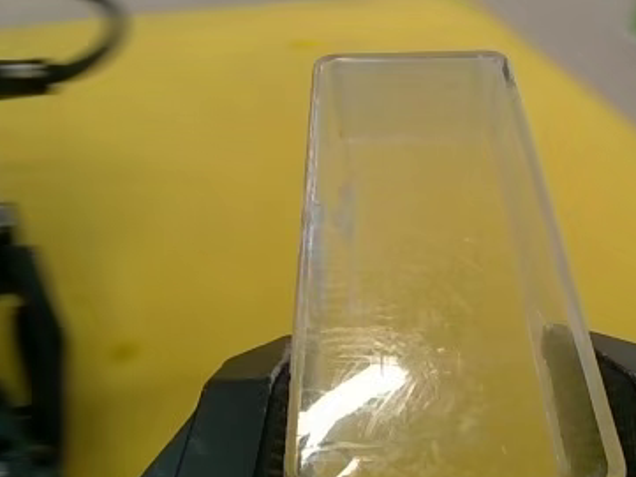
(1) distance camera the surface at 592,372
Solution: 7.6 centimeters.
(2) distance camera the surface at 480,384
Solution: 8.4 centimeters.
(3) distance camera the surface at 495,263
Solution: 10.0 centimeters.
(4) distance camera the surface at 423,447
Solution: 7.8 centimeters.
